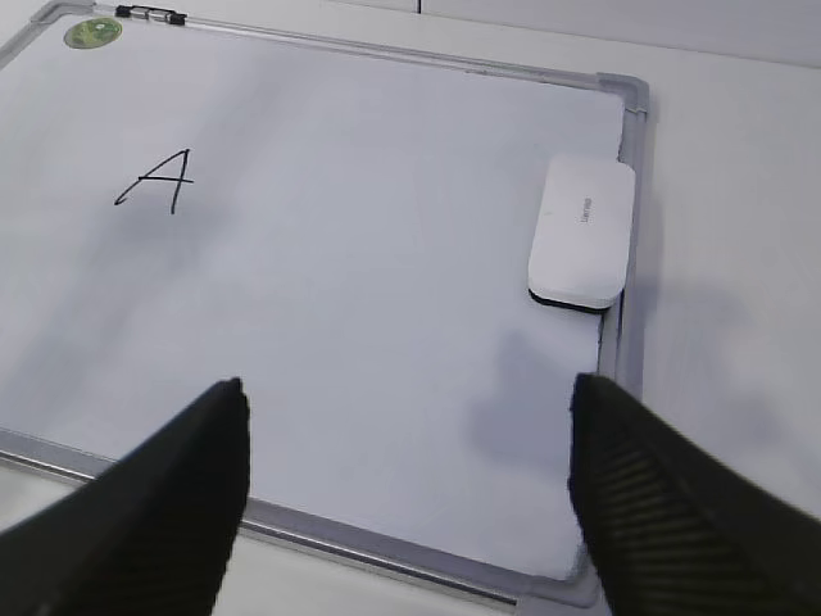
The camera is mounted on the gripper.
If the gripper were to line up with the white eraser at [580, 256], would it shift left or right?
Right

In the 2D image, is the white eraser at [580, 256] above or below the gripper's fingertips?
Above

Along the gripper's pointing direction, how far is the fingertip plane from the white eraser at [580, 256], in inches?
11 in

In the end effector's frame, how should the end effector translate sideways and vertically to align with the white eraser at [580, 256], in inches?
Right 5 in and down 3 in

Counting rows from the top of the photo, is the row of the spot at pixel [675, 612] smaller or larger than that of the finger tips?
Larger

